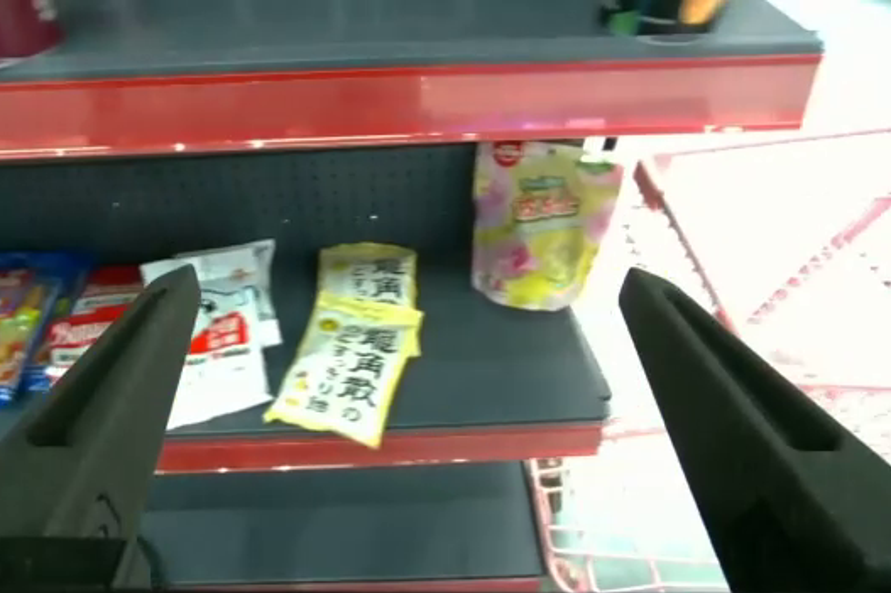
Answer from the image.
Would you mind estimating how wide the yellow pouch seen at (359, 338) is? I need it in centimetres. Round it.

That'd be about 12 centimetres.

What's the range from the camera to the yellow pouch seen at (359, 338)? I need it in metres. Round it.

0.67 metres.

